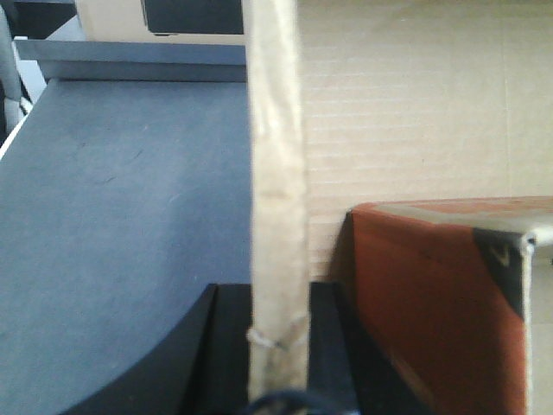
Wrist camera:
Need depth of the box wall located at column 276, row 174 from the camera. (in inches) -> The distance between the lens and the box wall located at column 276, row 174 is 3.1 inches.
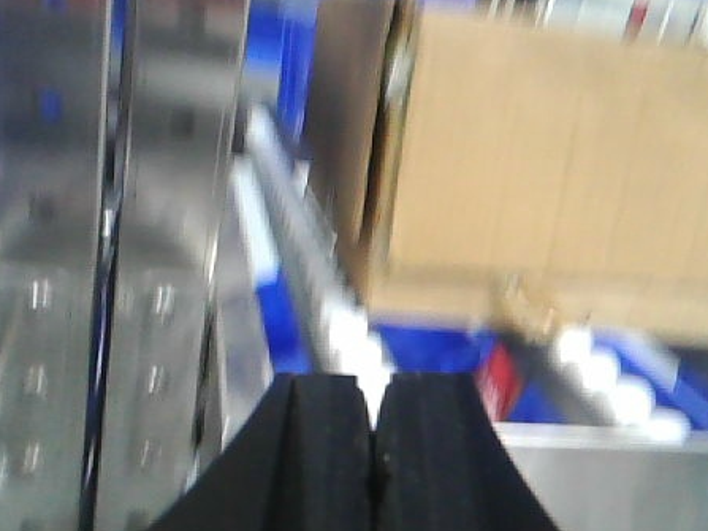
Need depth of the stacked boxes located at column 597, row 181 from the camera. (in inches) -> The distance between the lens and the stacked boxes located at column 597, row 181 is 18.7 inches.
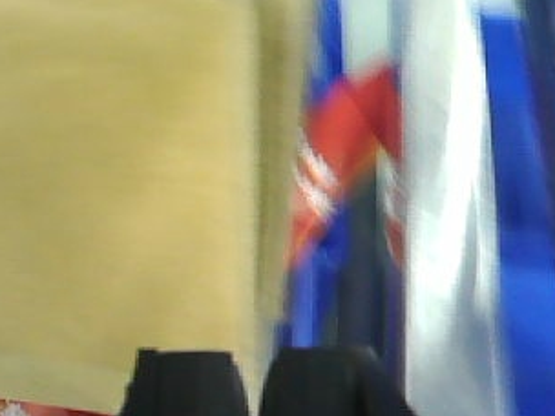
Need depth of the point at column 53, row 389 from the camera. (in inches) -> The distance between the lens and the point at column 53, row 389 is 11.2 inches.
